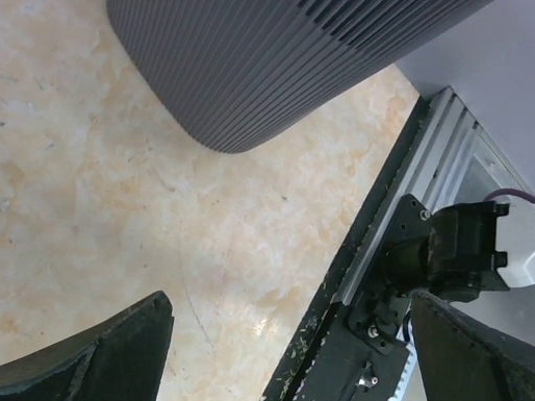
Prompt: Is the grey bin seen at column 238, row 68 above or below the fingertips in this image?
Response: above

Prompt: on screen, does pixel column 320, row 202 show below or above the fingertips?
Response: above

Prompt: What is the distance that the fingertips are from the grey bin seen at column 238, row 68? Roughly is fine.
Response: 19 cm

